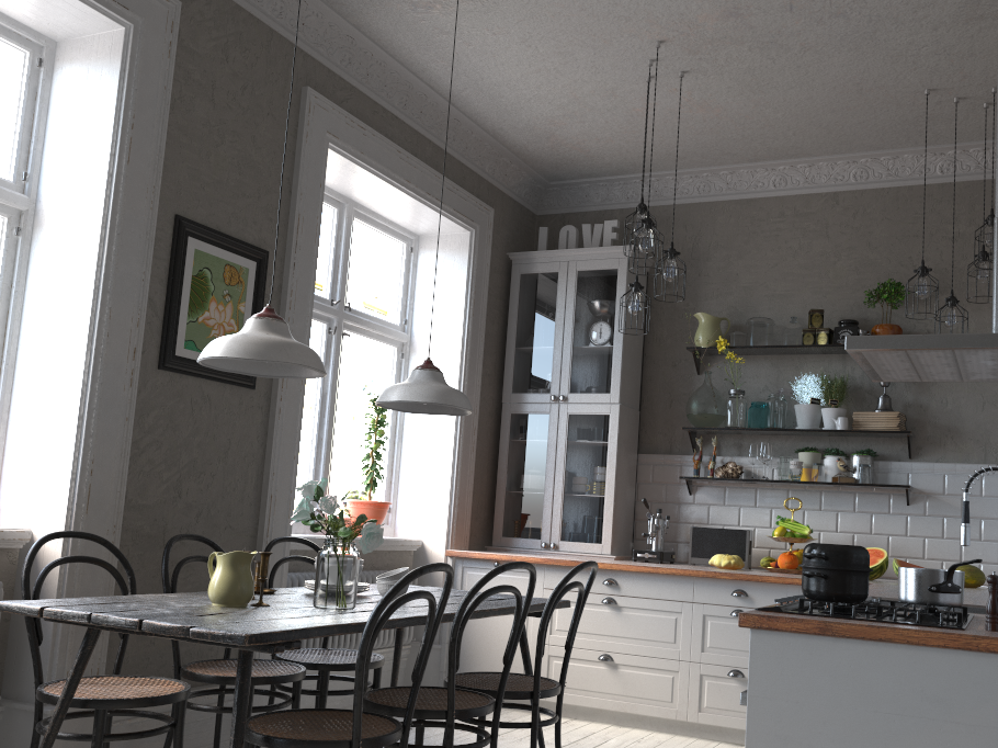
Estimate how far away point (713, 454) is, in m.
5.83
